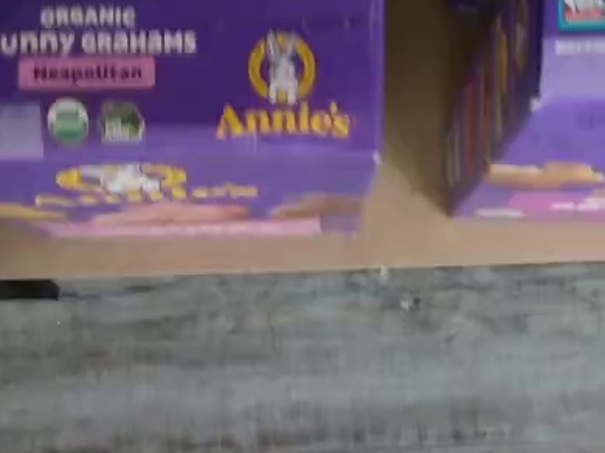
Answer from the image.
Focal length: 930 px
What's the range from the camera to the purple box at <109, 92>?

around 22.1 centimeters

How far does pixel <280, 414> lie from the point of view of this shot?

around 47.8 centimeters

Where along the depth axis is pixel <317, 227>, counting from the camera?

around 37.2 centimeters

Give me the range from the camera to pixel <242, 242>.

around 41.7 centimeters

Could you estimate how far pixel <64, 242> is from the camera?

around 42.1 centimeters

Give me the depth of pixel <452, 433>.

around 47.2 centimeters

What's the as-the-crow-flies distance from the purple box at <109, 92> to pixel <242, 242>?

around 20.1 centimeters

